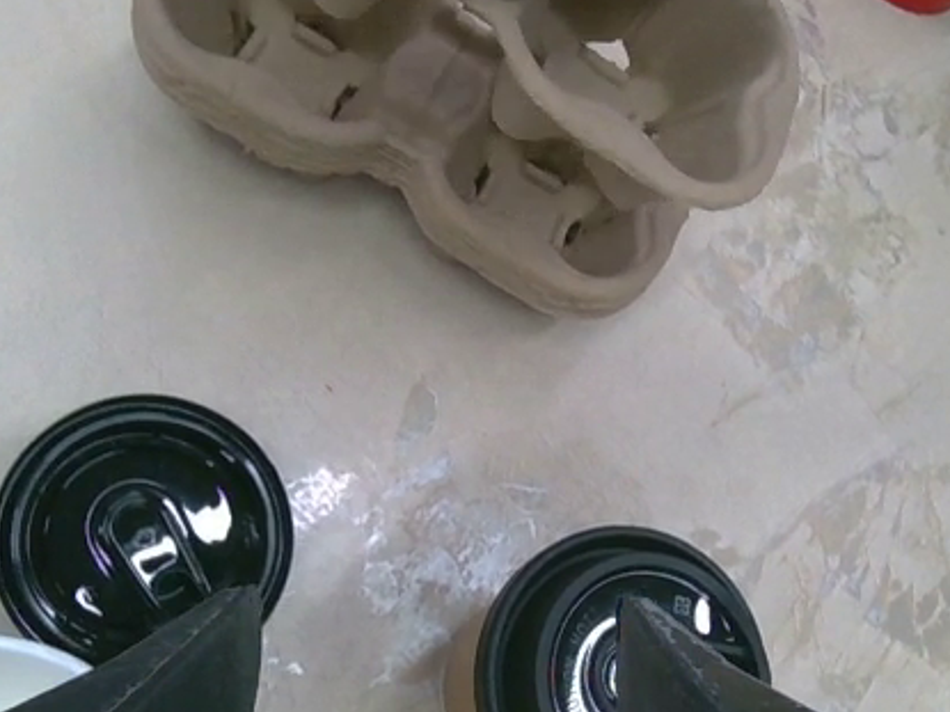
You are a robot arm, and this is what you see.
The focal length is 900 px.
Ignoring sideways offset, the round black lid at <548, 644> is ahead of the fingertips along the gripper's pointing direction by 4.2 cm.
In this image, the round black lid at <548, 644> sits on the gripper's right.
